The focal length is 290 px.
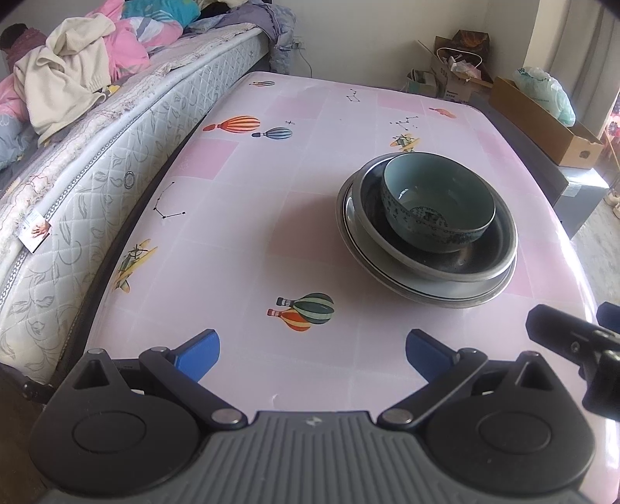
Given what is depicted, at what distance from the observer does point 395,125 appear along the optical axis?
1.482 feet

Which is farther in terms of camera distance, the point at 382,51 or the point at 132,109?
the point at 382,51

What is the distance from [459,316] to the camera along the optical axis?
0.808 ft

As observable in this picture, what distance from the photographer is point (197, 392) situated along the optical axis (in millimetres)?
69

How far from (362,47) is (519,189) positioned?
5.240 feet

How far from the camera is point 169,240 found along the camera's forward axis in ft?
0.952

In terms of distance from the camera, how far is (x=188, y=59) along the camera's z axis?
2.199 ft

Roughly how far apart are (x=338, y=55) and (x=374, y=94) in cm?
131.8

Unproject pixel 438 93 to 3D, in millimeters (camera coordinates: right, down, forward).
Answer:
(717, -974, 1316)

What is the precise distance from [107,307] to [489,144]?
0.650 m

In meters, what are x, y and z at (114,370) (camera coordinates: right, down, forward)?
(-0.061, 0.033, 0.070)

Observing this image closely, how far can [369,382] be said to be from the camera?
0.214 m

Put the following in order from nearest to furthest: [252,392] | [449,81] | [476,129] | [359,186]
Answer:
[252,392] → [359,186] → [476,129] → [449,81]

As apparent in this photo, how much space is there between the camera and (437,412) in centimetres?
5.9

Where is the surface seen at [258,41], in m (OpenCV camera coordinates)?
(-0.283, -1.175, 1.169)

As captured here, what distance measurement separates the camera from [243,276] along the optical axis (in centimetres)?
26.9

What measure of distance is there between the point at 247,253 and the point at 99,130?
483 mm

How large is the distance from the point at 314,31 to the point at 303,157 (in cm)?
160.3

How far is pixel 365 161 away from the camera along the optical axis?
37.9cm

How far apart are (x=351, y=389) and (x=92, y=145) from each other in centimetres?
61.8

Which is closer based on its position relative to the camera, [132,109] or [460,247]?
[460,247]

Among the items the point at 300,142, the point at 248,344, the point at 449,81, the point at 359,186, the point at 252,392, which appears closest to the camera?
the point at 252,392

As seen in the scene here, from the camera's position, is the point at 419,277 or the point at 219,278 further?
the point at 219,278
